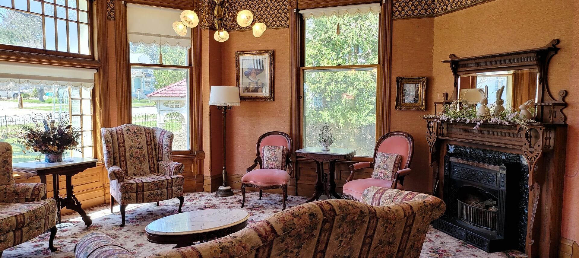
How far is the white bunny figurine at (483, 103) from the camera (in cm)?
393.0
